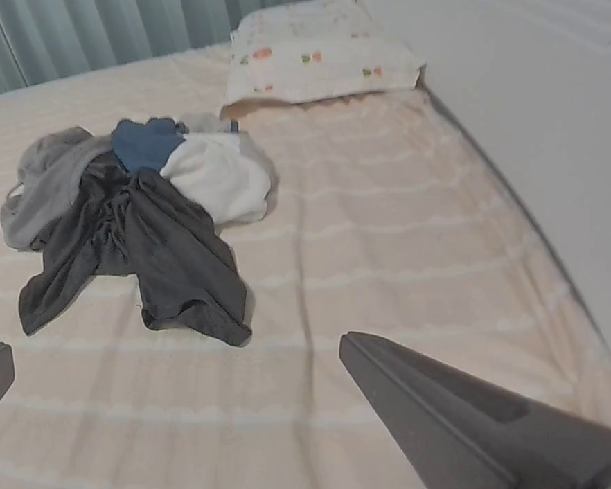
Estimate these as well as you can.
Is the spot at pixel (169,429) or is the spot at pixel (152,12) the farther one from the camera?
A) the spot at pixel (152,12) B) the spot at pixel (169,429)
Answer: A)
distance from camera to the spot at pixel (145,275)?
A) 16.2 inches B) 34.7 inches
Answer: A)
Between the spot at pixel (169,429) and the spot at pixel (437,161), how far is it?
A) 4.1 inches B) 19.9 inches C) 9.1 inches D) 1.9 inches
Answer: B)
